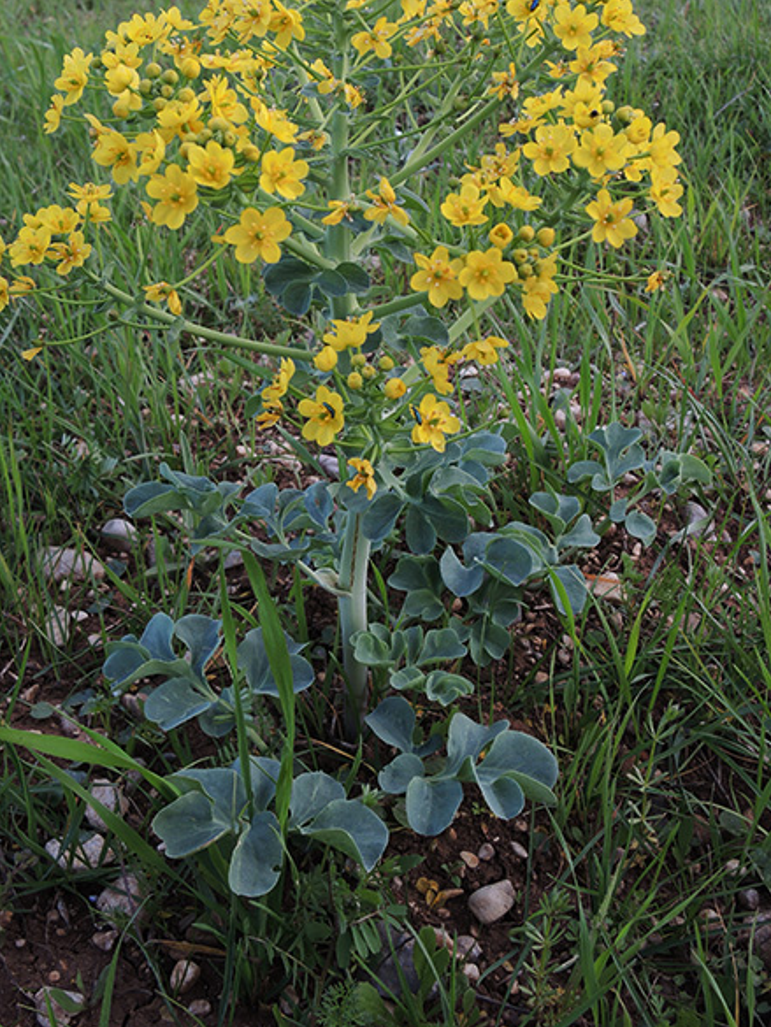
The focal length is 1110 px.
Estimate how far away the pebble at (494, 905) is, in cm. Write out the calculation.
Edge pixels: (471, 912), (515, 889)
True size ≈ 2.5 cm
Size in the image = √((515 - 471)² + (912 - 889)²) = 50 px
Distance from the camera = focal length × true size / size in the image = 1110 × 2.5 / 50 = 55.5 cm
